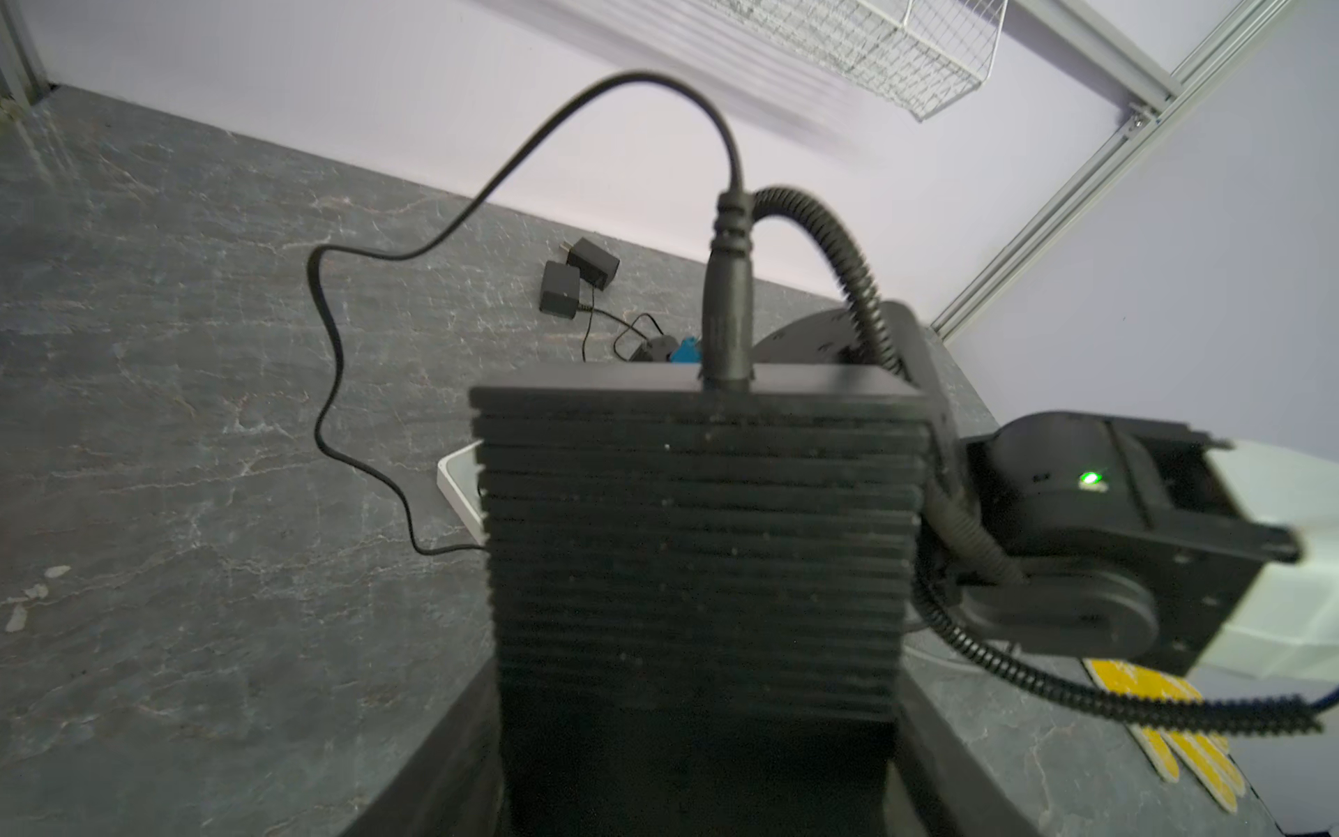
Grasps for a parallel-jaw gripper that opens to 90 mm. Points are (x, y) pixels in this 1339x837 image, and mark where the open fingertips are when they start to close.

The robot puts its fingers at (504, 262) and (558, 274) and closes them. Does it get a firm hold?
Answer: No

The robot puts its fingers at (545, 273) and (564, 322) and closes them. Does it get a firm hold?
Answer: Yes

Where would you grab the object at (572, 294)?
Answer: [[529, 289], [583, 303]]

